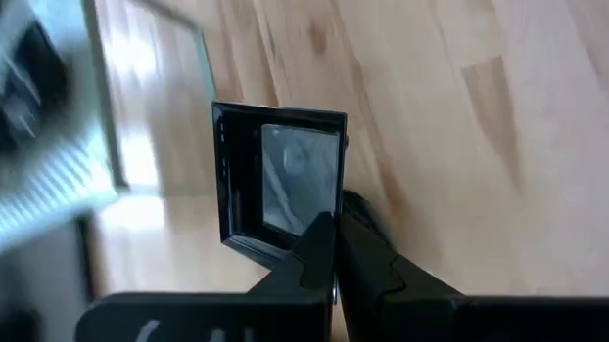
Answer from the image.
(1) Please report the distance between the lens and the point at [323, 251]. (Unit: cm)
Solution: 7.5 cm
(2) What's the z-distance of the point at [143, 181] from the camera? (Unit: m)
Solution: 0.470 m
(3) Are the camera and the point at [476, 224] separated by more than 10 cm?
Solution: yes
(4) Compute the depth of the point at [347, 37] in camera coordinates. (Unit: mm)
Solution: 332 mm
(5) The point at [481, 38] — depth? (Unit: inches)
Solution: 10.8 in
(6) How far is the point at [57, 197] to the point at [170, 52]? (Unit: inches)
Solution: 9.9 in
